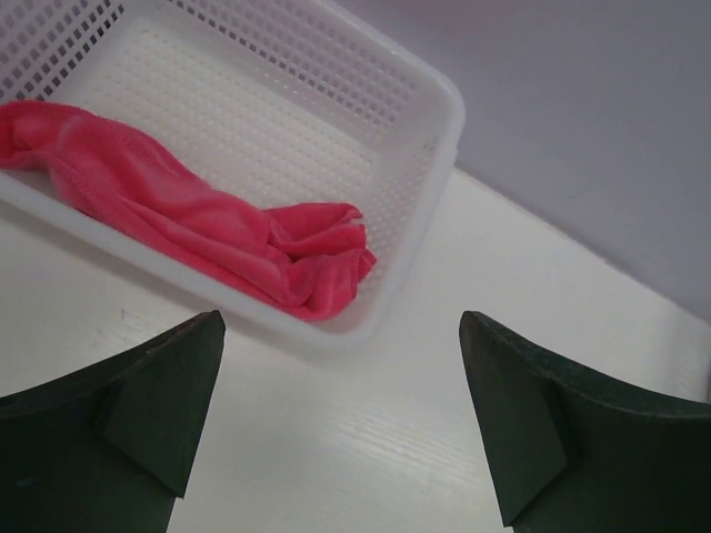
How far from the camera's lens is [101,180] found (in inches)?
11.72

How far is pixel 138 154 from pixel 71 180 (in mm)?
46

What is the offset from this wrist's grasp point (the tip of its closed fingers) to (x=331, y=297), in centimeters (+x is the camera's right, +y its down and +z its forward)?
(-1.4, 0.2, 17.1)

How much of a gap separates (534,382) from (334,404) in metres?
0.317

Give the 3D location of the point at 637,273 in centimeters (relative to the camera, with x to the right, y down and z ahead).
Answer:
(34.1, 0.1, 52.7)

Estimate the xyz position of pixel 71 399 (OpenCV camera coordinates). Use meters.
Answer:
(-0.051, 0.022, 0.076)

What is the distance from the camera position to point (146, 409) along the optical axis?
9.7 centimetres

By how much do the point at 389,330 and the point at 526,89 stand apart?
0.247 meters

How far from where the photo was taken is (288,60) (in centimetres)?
41.6

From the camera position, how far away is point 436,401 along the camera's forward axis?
1.369ft

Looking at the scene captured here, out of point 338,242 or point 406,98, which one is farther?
point 406,98

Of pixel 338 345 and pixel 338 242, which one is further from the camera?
pixel 338 242

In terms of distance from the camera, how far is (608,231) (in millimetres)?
483

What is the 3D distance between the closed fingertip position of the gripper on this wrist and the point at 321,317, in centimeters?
16.6

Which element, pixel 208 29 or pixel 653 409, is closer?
pixel 653 409

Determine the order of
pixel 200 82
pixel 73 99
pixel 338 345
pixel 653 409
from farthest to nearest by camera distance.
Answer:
pixel 200 82, pixel 73 99, pixel 338 345, pixel 653 409

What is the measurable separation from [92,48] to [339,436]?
41.6 centimetres

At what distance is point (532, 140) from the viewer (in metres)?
0.416

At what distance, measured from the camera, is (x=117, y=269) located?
0.360m

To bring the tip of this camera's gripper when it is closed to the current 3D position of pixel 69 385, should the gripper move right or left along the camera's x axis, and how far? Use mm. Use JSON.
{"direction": "left", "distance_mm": 51}

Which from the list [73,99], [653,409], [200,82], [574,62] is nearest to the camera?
[653,409]

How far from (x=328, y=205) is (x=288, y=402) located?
0.181m

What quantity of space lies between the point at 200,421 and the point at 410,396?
1.002 ft

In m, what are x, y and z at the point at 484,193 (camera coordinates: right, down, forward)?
(0.145, -0.090, 0.497)

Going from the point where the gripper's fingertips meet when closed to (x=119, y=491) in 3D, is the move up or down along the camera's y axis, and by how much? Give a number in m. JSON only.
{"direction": "down", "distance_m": 0.027}

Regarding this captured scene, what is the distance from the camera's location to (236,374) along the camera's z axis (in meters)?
0.368

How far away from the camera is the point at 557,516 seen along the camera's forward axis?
0.082 metres
